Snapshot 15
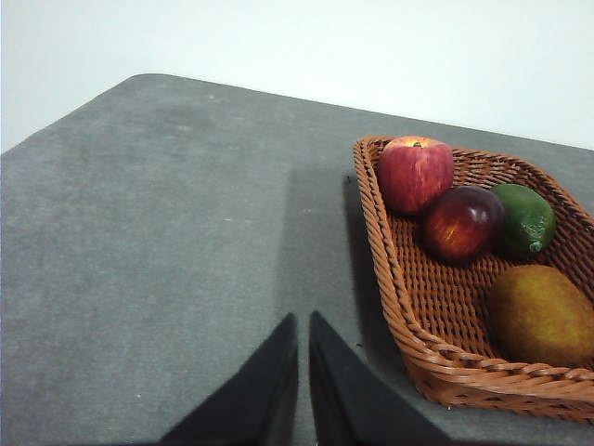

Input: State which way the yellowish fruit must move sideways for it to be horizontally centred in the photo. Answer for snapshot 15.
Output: Left
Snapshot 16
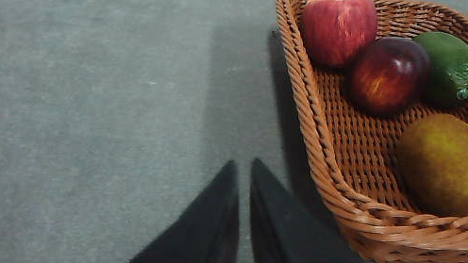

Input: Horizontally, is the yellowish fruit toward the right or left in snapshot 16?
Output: Right
